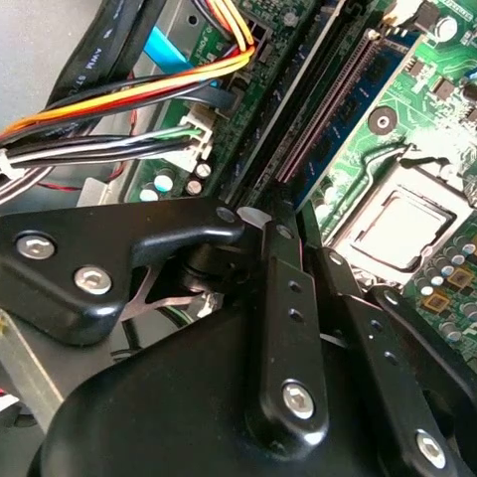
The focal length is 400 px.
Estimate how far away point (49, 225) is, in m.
0.079
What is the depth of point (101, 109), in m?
0.111
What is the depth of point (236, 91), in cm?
13.8
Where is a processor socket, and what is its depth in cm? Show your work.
Position in the image: (411, 213)
Endpoints: (361, 268), (441, 181)
Size in the image = sqrt((441 - 361)**2 + (268 - 181)**2) = 118 px
True size ~ 5.5 cm
Depth = focal length * true size / size in the image = 400 * 5.5 / 118 = 18.6 cm
